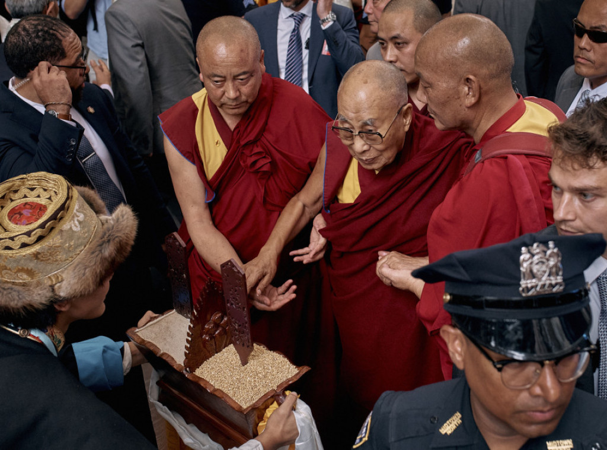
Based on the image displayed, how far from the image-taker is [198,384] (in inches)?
77.7

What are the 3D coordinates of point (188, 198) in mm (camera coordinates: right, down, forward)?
(-554, -127, 2672)

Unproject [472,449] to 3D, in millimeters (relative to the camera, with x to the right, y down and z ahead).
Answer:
(392, 522, 1294)

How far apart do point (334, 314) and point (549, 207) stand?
4.28 feet

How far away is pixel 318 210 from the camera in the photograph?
2680 mm

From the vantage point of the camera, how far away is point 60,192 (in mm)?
1638

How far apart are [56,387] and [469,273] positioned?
1125 millimetres

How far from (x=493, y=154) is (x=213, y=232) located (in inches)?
53.5

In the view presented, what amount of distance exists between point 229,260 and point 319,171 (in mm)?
749

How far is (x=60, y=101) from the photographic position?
8.51 ft

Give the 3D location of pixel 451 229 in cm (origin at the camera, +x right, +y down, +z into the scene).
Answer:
(50, 1, 188)

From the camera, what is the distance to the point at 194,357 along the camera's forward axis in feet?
6.88

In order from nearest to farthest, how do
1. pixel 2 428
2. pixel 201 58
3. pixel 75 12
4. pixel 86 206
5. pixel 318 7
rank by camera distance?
pixel 2 428 → pixel 86 206 → pixel 201 58 → pixel 318 7 → pixel 75 12

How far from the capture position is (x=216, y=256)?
2604mm

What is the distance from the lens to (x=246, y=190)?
105 inches

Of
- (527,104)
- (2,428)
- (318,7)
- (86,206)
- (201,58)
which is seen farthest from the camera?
(318,7)

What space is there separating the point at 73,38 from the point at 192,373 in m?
1.78

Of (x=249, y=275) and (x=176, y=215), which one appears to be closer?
(x=249, y=275)

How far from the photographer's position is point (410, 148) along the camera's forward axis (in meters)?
2.35

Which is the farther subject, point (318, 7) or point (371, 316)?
point (318, 7)

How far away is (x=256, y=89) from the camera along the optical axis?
2.52 metres

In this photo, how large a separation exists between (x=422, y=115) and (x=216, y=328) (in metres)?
1.27

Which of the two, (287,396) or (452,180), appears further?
(452,180)
